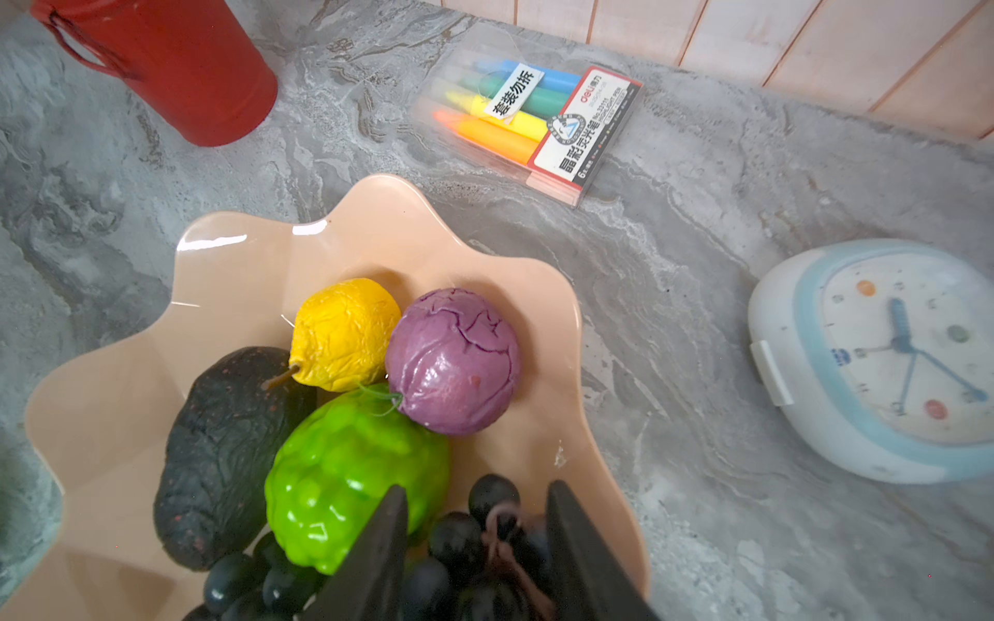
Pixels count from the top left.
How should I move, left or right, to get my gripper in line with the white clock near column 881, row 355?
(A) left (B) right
B
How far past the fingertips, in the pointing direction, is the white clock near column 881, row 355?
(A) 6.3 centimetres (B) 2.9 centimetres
A
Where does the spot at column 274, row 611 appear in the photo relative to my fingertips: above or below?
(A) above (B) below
B
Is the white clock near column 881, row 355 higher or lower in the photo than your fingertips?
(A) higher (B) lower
A
